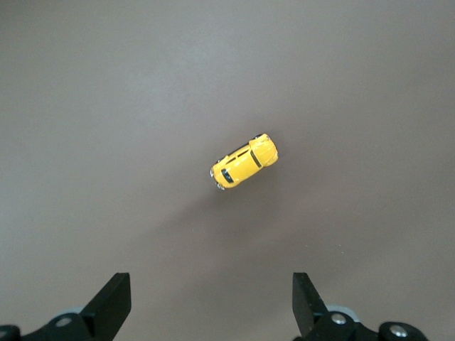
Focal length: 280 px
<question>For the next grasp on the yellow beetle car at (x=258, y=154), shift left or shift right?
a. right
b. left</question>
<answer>a</answer>
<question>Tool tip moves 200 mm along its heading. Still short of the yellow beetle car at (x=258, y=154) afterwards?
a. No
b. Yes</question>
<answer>b</answer>
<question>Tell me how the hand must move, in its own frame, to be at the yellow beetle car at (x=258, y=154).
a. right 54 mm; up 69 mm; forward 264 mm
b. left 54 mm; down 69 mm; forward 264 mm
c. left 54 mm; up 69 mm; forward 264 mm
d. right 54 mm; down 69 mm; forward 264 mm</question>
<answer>a</answer>
